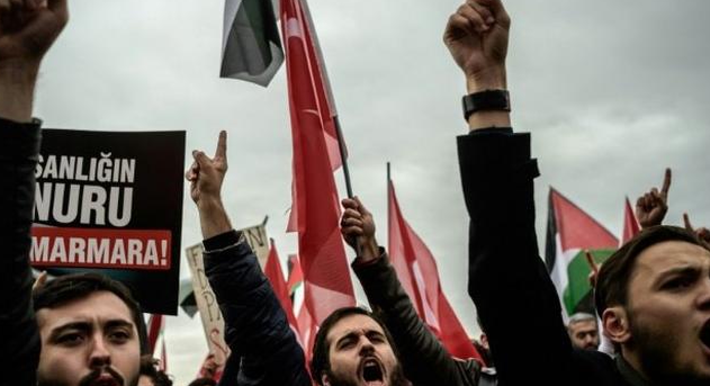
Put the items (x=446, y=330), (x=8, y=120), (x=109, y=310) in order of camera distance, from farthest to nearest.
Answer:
(x=446, y=330) > (x=109, y=310) > (x=8, y=120)

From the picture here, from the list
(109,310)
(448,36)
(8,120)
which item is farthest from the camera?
(109,310)

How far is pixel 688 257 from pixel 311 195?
7.95 ft

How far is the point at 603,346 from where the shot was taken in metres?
4.10

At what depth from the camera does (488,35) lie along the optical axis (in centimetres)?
193

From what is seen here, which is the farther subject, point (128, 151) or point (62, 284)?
point (128, 151)

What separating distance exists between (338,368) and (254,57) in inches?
91.1

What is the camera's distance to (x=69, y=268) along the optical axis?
3.81 metres

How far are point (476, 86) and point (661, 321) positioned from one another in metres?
0.82

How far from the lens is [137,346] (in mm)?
2494

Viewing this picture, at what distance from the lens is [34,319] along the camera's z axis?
175 centimetres

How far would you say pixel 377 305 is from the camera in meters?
3.71

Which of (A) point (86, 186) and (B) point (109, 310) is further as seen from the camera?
(A) point (86, 186)

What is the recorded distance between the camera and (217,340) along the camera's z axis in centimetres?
622

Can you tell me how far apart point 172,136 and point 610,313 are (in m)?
2.70

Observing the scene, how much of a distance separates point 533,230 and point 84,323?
1509 mm

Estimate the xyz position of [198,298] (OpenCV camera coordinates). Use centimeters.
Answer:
(-145, 98, 662)

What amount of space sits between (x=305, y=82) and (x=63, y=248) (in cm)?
175

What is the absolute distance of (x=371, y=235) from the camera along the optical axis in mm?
3831

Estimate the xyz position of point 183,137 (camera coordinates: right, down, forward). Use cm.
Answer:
(-98, -31, 408)

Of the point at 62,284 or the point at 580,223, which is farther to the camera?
the point at 580,223

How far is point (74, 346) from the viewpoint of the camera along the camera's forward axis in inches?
92.2

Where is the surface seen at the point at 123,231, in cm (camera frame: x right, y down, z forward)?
(-127, 21, 390)
